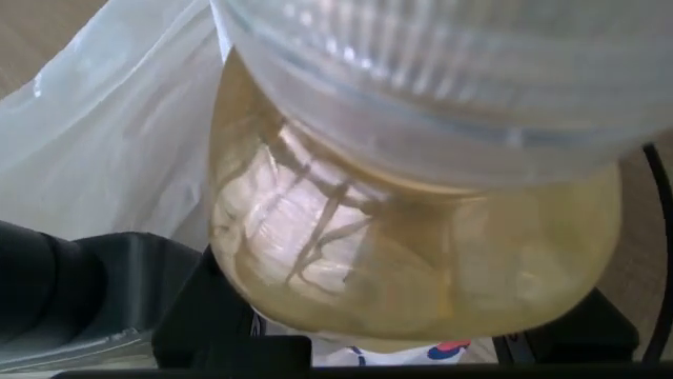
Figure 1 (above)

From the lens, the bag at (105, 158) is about 0.198 m away.
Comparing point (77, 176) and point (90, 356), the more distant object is point (77, 176).
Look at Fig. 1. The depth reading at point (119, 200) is 0.208 m.
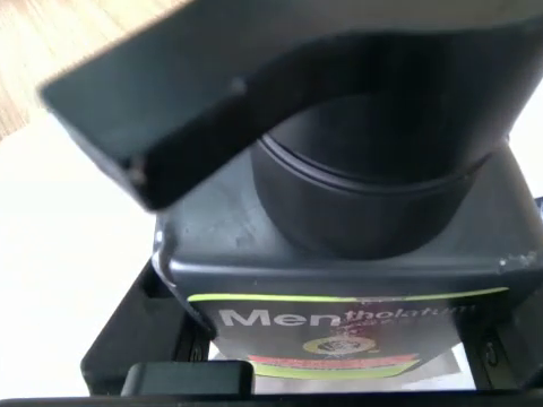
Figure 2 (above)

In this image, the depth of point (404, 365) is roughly 0.105 m.
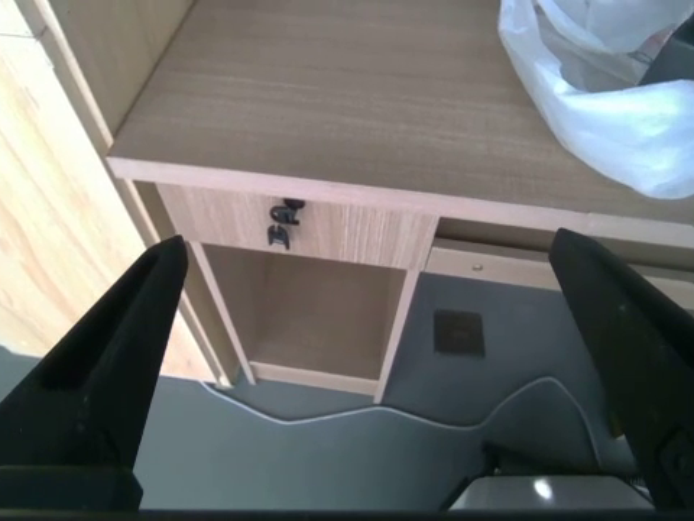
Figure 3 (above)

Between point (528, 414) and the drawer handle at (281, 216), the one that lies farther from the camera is point (528, 414).
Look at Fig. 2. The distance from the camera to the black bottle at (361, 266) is 0.059 m.
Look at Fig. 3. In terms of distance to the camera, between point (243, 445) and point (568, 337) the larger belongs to point (568, 337).
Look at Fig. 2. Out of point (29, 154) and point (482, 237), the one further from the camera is point (29, 154).
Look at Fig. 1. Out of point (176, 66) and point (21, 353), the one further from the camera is point (176, 66).
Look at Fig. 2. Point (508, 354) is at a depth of 0.071 m.
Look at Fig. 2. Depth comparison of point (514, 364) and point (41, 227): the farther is point (41, 227).
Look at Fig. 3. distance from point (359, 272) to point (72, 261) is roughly 0.590 m
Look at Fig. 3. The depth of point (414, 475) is 0.936 m.
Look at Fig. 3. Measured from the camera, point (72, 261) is 0.598 m away.
